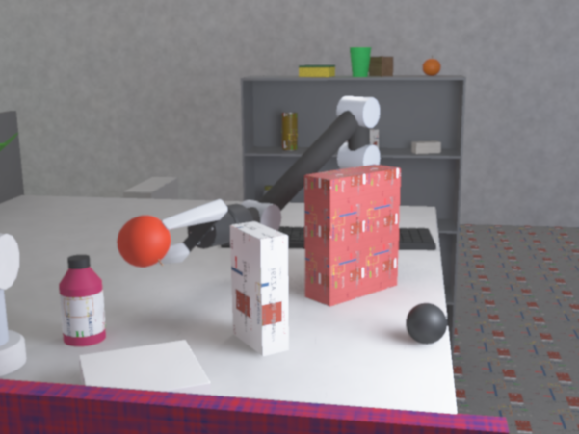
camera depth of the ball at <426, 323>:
38 inches.
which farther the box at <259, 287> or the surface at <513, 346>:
The surface at <513, 346>.
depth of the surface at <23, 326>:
43 inches.
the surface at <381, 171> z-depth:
46 inches.
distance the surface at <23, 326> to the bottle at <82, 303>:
6 inches.
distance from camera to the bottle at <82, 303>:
39 inches.
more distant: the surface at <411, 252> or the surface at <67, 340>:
The surface at <411, 252>.
